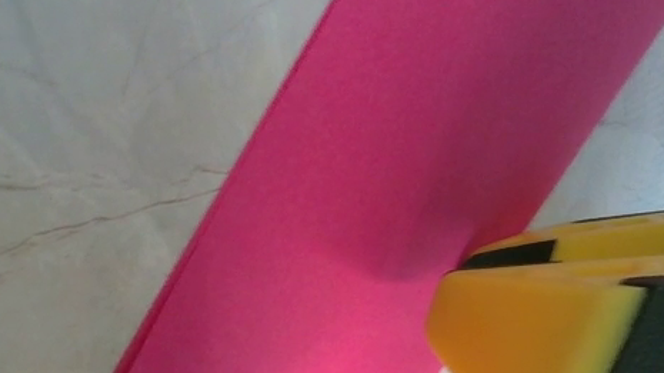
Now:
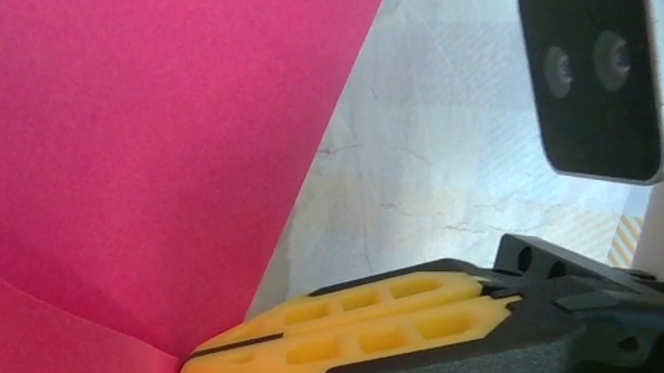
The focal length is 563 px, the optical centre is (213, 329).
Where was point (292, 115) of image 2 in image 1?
[590, 83]
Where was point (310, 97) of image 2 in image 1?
[607, 70]
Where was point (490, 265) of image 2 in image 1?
out of view
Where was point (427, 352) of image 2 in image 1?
out of view
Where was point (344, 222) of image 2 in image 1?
[594, 193]
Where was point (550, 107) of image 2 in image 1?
out of view
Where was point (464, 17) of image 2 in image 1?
out of view
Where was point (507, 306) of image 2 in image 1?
out of view
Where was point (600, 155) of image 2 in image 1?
out of view
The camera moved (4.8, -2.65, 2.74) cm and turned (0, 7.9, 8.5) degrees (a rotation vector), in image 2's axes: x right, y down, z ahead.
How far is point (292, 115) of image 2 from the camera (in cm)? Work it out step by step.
Match in image 1: (590, 83)
Lens distortion: small
Corrected for the turn = (590, 83) rotated by (0, -7.9, -8.5) degrees = (450, 57)
Shift in x = 450 - 292 = 158 px
Pixels from centre = 450 - 213 = 237 px
Depth = (focal length · move right - pixels from centre · move ahead) / shift = (563 · 4.8 - 237 · 2.74) / 158 = (2702.4 - 649.38) / 158 = 2053.02 / 158 = 13.0 cm
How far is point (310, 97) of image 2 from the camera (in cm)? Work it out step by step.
Match in image 1: (607, 70)
Lens distortion: small
Corrected for the turn = (607, 70) rotated by (0, -7.9, -8.5) degrees = (463, 44)
Shift in x = 463 - 310 = 153 px
Pixels from centre = 463 - 213 = 250 px
Depth = (focal length · move right - pixels from centre · move ahead) / shift = (563 · 4.8 - 250 · 2.74) / 153 = (2702.4 - 685) / 153 = 2017.4 / 153 = 13.2 cm
